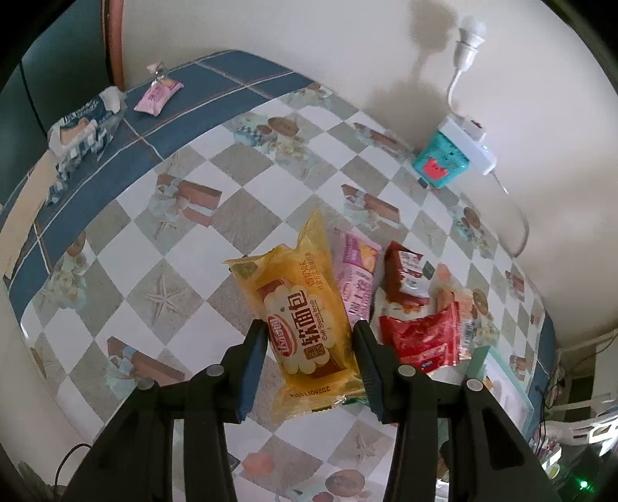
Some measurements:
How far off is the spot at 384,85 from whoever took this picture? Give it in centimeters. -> ~34.2 cm.
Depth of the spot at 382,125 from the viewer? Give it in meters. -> ~0.398 m.
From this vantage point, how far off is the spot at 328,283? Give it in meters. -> ~0.109 m.
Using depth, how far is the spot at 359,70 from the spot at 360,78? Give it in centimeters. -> ~1.8 cm.
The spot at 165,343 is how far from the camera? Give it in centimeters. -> ~18.6 cm.
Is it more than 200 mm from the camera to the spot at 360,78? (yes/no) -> Yes.
